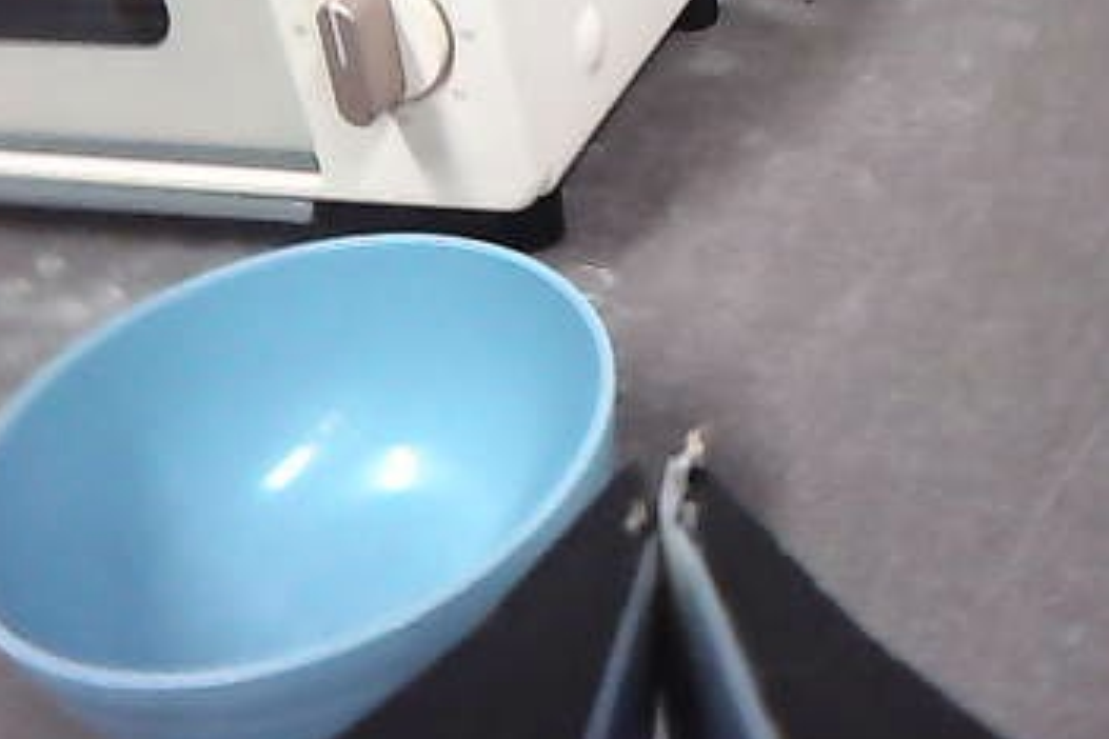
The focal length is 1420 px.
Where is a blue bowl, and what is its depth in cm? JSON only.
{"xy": [263, 497], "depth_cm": 31.5}
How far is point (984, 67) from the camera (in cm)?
46.1
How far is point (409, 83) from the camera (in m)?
0.351
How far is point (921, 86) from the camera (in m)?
0.454
